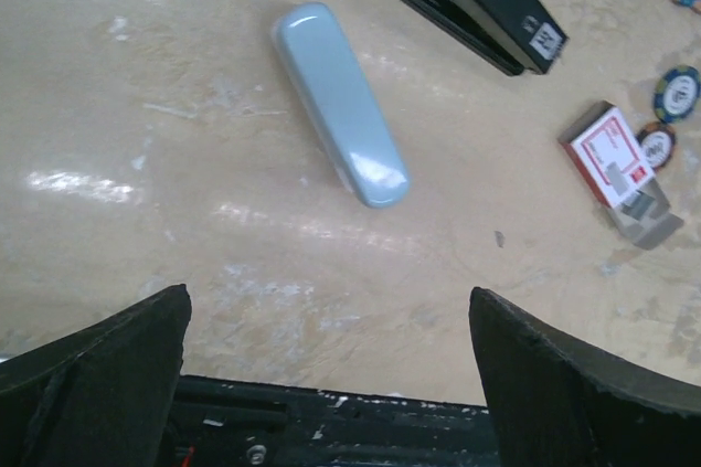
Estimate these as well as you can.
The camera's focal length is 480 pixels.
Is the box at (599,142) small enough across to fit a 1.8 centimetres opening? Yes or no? No.
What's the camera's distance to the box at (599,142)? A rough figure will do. Approx. 0.31 metres.
